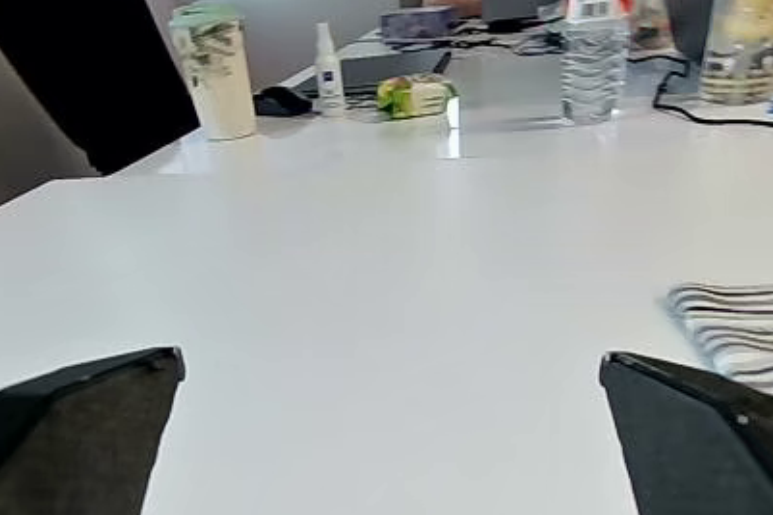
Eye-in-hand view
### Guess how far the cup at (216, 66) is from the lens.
72.4 cm

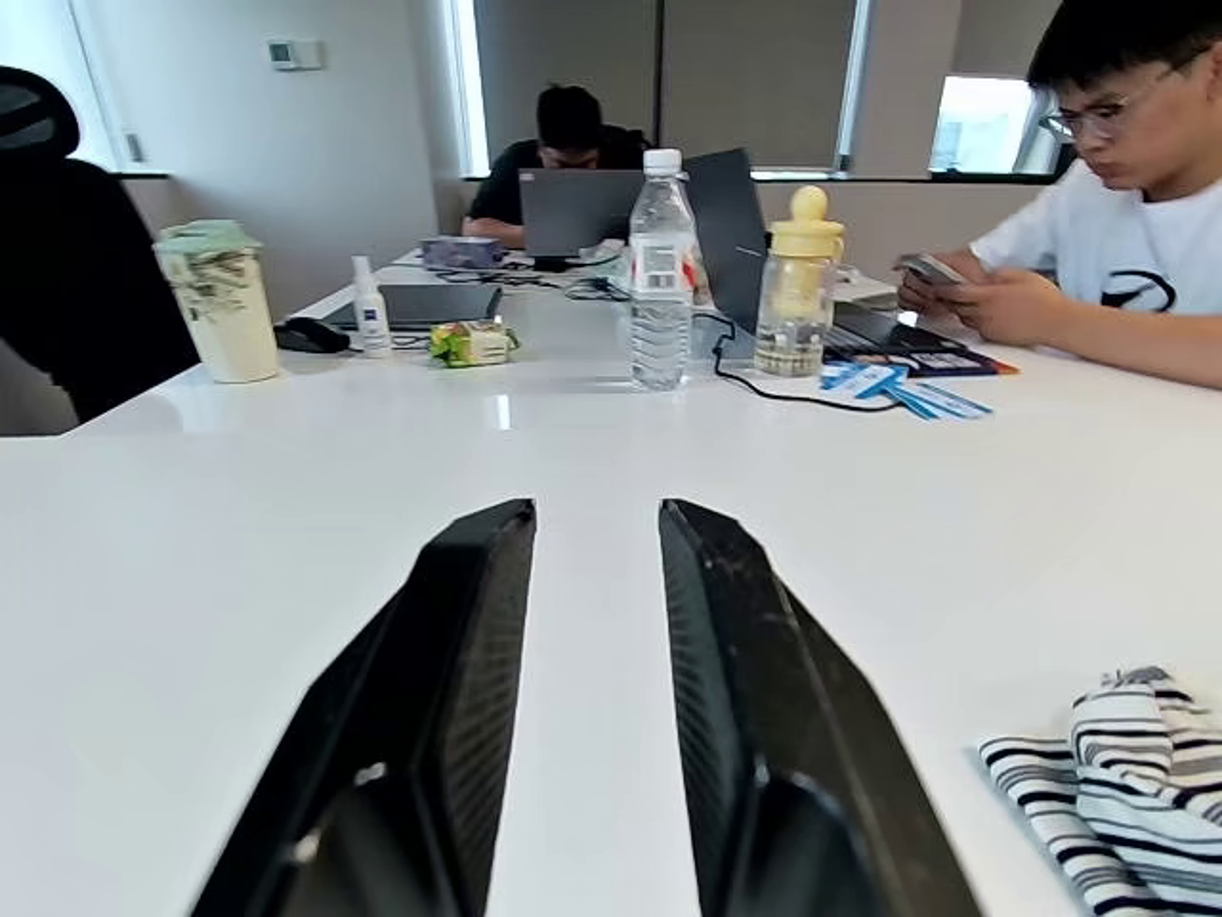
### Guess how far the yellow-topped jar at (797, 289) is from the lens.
64.2 cm

